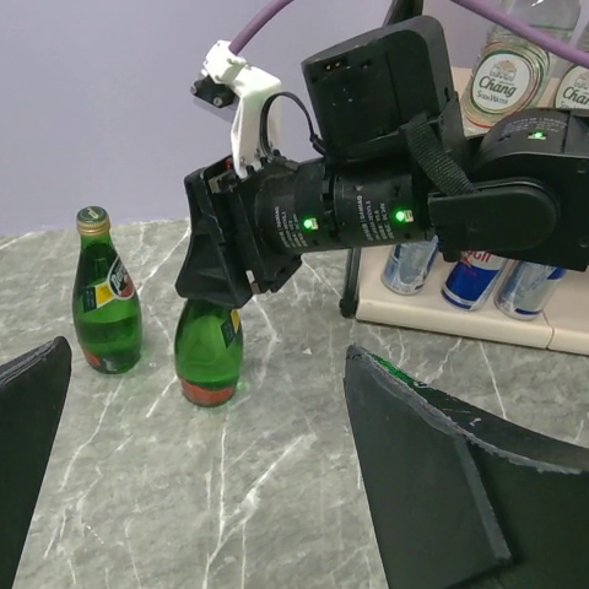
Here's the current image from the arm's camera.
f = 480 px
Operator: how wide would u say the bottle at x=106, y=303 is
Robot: That'd be about 5.6 cm.
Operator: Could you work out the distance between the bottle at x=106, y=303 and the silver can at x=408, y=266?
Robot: Close to 35.2 cm.
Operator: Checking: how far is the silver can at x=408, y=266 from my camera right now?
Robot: Roughly 56.9 cm from the viewpoint.
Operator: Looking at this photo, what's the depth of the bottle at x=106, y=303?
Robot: About 44.9 cm.
